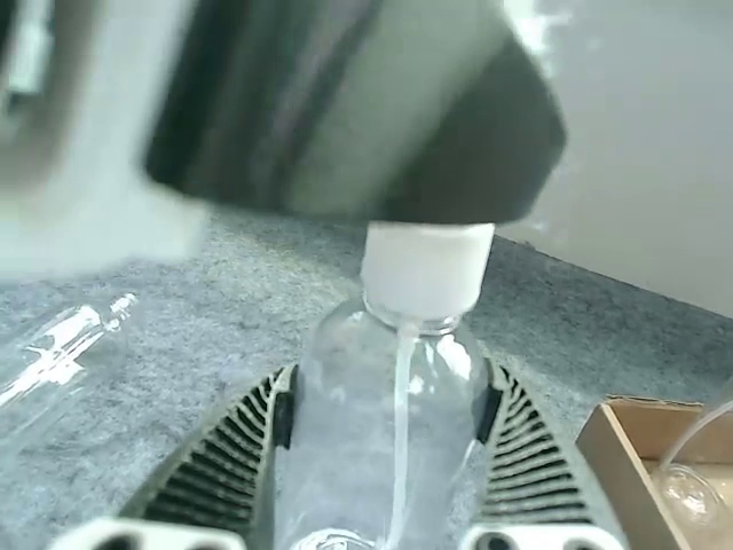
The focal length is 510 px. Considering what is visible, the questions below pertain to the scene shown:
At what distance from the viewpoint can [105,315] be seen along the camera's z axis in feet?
0.949

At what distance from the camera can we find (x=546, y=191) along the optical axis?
0.437 metres

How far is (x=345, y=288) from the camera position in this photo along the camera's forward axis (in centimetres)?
35.7

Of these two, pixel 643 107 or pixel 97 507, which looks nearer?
pixel 97 507

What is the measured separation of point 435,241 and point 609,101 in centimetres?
36.4

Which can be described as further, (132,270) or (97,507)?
(132,270)

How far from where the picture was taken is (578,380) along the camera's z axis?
0.329 meters

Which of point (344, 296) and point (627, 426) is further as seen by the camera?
point (344, 296)

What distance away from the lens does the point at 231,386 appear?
0.876 feet

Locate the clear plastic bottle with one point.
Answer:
(385,442)

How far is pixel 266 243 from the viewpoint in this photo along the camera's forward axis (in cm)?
38.1

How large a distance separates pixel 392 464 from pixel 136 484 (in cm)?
15.5

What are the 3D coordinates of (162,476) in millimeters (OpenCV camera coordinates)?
(-35, 32, 83)

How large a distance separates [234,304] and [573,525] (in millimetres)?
271

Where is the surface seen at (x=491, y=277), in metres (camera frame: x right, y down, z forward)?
(0.088, 0.002, 0.407)

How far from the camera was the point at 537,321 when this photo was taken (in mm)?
373

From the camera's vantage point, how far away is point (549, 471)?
0.089m

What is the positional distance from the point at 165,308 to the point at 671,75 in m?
0.375
